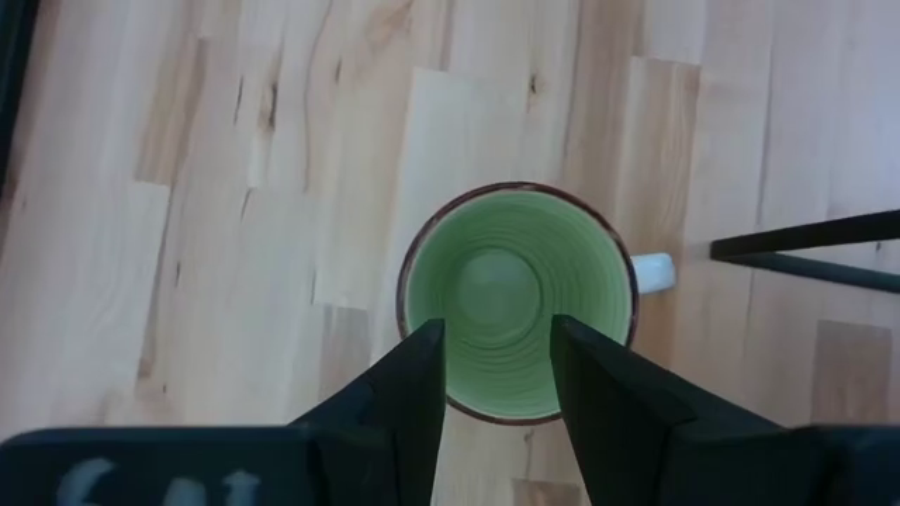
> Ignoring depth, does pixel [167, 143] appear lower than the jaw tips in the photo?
no
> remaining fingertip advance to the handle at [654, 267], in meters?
0.076
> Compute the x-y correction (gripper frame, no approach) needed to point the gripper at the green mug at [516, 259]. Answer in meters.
0.023 right and 0.030 down
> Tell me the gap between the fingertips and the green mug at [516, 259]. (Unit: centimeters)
14.1
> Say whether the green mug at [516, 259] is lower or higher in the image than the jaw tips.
higher
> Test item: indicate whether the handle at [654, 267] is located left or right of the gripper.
right
